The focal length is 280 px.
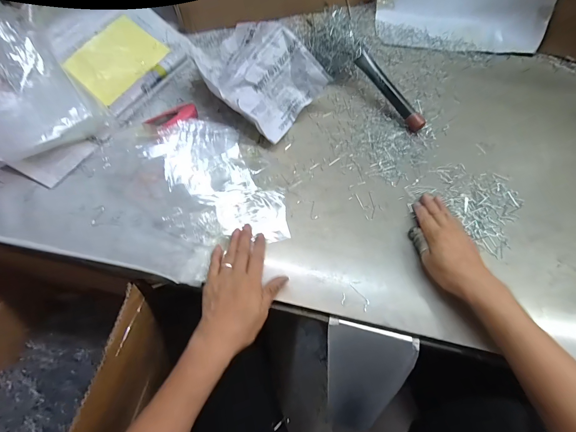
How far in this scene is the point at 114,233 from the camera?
0.411 metres

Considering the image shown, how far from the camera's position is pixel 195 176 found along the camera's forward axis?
1.528ft

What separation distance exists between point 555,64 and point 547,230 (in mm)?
515

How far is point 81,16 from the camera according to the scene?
1.942 ft

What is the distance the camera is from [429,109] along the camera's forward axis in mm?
583

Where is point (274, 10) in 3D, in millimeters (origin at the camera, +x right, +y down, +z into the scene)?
(-36, -530, 725)

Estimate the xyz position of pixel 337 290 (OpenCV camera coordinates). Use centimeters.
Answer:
(6.8, 10.3, 38.5)

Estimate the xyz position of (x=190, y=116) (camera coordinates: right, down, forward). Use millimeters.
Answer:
(-182, -187, 527)

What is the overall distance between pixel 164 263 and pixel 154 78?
408 mm

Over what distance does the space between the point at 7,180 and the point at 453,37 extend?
39.32 inches

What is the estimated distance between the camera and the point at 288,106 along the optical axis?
547 mm

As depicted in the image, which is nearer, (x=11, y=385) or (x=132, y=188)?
(x=132, y=188)

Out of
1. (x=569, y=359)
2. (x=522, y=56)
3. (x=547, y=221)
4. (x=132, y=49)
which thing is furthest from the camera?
(x=522, y=56)

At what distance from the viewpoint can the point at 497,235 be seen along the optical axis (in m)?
0.433

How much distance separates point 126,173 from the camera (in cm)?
46.4

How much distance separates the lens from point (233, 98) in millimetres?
496

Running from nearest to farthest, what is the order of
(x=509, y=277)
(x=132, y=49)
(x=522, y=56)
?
(x=509, y=277) → (x=132, y=49) → (x=522, y=56)

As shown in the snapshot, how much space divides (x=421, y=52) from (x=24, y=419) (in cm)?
112.8

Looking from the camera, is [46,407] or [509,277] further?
[46,407]

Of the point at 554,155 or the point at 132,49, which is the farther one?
the point at 132,49

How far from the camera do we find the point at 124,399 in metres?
0.402

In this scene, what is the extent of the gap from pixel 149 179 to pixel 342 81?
45.0cm

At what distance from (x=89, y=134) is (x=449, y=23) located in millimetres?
894
